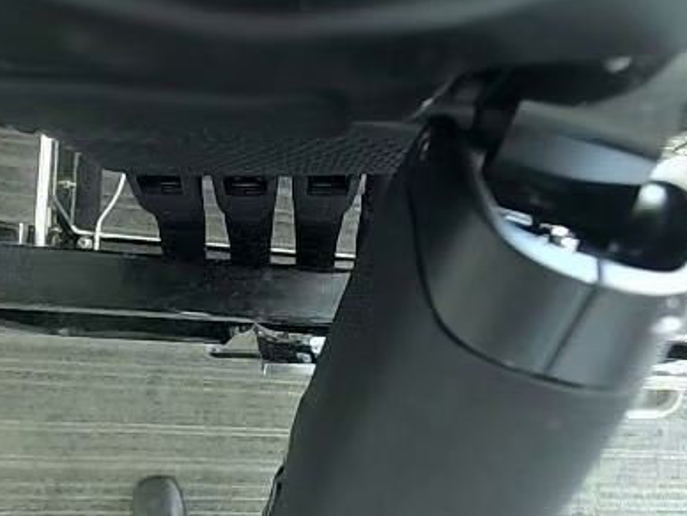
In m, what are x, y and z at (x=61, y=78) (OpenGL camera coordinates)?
(-0.029, 0.018, -0.052)

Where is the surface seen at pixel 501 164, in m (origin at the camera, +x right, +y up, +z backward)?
(0.016, 0.009, -0.057)

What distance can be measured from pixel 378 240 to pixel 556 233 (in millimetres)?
18

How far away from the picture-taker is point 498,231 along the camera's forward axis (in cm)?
5.1

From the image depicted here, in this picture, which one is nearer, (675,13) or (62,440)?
(675,13)

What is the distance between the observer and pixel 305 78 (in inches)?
2.13

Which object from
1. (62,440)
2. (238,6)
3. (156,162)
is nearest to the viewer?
(238,6)

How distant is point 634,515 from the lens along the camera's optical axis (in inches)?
31.72

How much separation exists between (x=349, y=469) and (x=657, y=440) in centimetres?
92.4

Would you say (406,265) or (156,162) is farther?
(156,162)

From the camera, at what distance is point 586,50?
52 millimetres

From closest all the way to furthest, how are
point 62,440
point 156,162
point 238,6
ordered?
point 238,6, point 156,162, point 62,440

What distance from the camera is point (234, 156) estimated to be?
0.083m

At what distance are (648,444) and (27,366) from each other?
85.9 cm

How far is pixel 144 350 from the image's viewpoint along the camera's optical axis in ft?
2.103

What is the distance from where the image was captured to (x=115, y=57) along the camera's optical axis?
0.051 m

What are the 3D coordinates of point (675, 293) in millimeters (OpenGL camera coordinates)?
(30, -3, -52)

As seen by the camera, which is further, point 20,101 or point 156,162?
point 156,162

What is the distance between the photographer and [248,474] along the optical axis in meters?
0.654

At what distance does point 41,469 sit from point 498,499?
681 millimetres

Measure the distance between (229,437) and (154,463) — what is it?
0.094 meters

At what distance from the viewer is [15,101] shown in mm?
55
